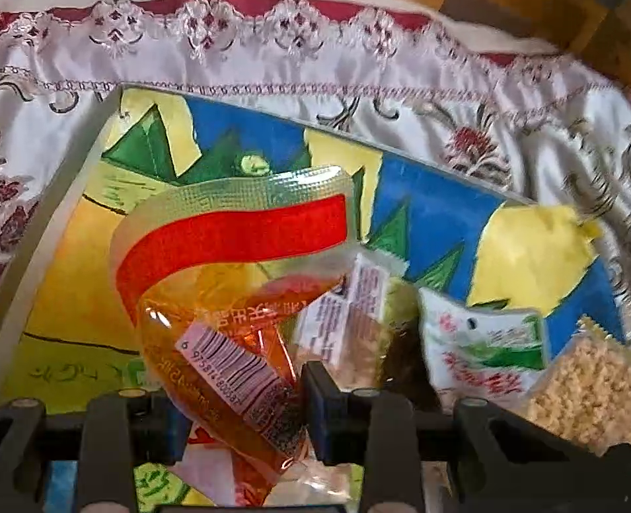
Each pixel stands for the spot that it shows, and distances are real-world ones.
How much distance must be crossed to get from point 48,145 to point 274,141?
0.138 metres

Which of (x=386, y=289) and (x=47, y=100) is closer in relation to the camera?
(x=386, y=289)

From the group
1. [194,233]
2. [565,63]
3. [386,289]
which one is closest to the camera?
[194,233]

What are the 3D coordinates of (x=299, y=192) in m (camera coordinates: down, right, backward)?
(-0.016, -0.004, -0.119)

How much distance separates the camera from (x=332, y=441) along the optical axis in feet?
0.330

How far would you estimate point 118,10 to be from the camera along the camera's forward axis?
295mm

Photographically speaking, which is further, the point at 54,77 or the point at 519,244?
the point at 519,244

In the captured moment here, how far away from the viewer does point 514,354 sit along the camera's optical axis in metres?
0.271

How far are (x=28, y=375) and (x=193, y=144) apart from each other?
0.551 ft

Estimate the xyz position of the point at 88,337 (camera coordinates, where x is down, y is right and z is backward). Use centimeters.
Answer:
(3.7, -10.2, -20.3)

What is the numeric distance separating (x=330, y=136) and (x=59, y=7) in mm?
223

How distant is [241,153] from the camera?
294 mm

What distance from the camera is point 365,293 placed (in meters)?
0.233

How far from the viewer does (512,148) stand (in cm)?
40.9

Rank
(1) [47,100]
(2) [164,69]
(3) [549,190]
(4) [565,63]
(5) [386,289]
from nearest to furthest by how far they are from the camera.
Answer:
(5) [386,289] → (1) [47,100] → (2) [164,69] → (3) [549,190] → (4) [565,63]

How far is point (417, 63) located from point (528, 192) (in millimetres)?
143

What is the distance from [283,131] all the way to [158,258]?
8.03 inches

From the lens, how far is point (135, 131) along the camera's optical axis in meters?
0.278

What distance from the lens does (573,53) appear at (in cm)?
53.2

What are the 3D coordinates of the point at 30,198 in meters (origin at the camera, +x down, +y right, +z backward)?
(-0.031, -0.147, -0.223)

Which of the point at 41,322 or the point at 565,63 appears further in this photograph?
the point at 565,63

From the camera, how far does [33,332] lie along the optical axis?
19.2 cm

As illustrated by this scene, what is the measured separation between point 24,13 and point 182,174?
18.6cm
